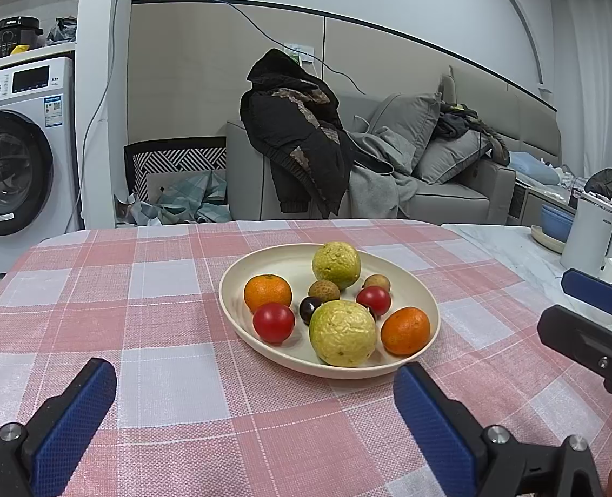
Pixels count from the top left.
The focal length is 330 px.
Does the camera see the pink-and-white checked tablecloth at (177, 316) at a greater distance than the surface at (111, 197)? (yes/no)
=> No.
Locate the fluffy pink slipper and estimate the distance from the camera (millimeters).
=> No fluffy pink slipper in this image.
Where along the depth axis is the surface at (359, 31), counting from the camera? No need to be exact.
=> 1559 millimeters.
